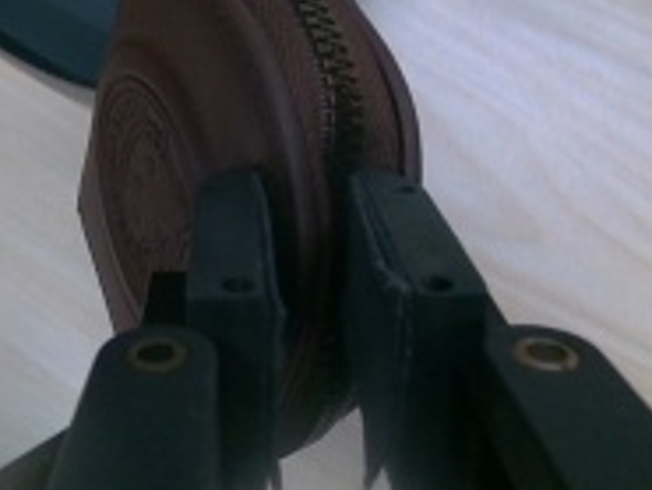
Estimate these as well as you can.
depth at the pouch @ column 195, row 96	5.3 inches
foreground pick, point column 223, row 22 vs point column 128, row 58	point column 223, row 22
point column 22, row 484 z-depth	2.5 inches
